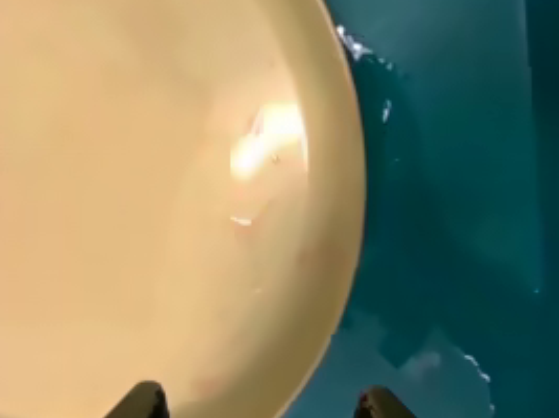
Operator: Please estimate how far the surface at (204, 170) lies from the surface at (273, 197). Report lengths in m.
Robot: 0.020 metres
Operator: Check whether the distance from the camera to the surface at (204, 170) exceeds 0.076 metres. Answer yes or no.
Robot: Yes
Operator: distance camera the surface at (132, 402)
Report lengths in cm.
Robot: 8.6 centimetres
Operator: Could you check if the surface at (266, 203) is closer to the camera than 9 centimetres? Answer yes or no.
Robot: No
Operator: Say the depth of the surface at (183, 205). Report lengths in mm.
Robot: 182 millimetres
